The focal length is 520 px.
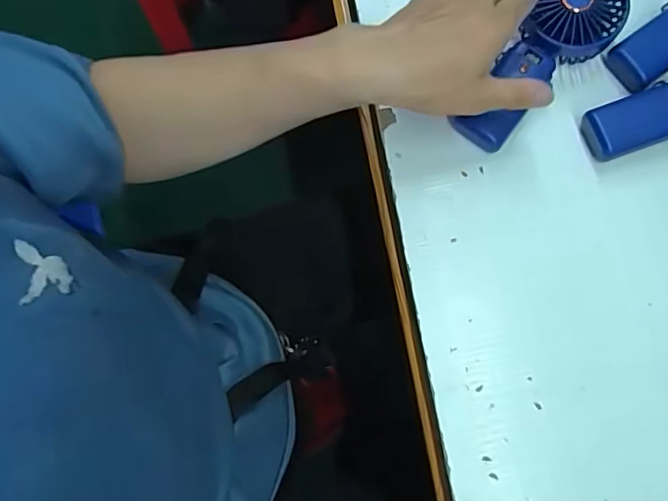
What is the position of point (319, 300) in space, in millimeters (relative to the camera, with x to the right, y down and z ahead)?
(-14, 55, 594)

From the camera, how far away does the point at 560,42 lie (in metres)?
0.39

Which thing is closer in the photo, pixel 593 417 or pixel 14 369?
pixel 14 369

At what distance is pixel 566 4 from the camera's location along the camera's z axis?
1.263ft

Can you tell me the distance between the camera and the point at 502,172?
0.41 meters

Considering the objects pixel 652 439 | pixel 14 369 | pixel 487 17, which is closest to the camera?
pixel 14 369

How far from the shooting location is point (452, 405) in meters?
0.38

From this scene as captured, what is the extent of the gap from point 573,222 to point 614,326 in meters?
0.09

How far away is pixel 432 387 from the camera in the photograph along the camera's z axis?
0.38m

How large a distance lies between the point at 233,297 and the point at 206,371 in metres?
0.10

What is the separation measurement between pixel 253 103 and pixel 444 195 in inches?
6.52

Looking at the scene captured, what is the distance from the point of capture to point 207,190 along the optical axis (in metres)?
0.66

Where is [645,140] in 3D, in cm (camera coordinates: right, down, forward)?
(24.9, -8.8, 37.9)

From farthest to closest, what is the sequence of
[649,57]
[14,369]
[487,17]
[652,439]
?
[649,57]
[652,439]
[487,17]
[14,369]

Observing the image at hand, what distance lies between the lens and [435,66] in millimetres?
322

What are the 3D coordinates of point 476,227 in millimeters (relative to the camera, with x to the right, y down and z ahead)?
(115, -19, 403)

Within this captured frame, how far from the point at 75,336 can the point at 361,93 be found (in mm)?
220

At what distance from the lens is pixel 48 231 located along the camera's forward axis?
31.3cm

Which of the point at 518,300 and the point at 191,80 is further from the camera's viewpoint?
the point at 518,300

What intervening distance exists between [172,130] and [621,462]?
1.288ft

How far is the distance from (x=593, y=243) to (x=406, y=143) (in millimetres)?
171

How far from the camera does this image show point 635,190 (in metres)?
0.40

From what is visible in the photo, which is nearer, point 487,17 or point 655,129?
point 487,17
